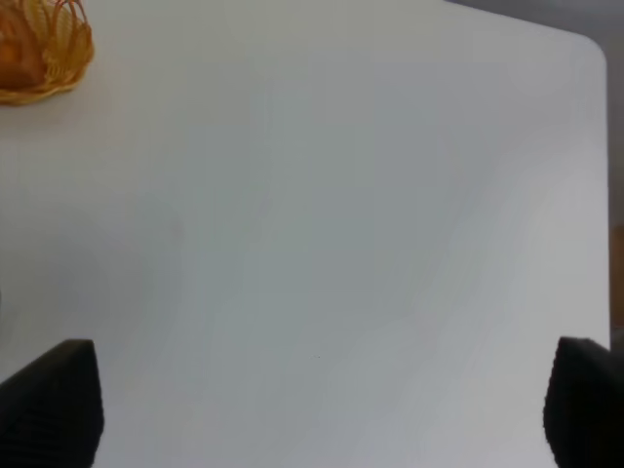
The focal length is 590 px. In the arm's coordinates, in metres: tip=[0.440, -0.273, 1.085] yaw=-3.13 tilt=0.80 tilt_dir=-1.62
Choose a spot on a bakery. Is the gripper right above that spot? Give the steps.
Bakery: pixel (18, 60)
Spot straight below the gripper: (270, 461)
Offset right in the image ≈ -0.198 m
Offset up in the image ≈ 0.279 m
Image right, in the arm's axes = (cos(yaw), sin(yaw)) = (cos(-3.13), sin(-3.13)) = (-1.000, -0.012)
Image up, in the arm's axes = (-sin(yaw), cos(yaw)) = (0.012, -1.000)
Move = offset right · image right + offset up · image up = -0.198 · (-1.000, -0.012) + 0.279 · (0.012, -1.000) = (0.201, -0.277) m
Target = tip + move = (0.440, -0.273) + (0.201, -0.277) = (0.641, -0.550) m
Length of the move = √(0.201² + (-0.277)²) = 0.342 m
Lined up (within 0.02 m)? 0.342 ≥ 0.02, so no
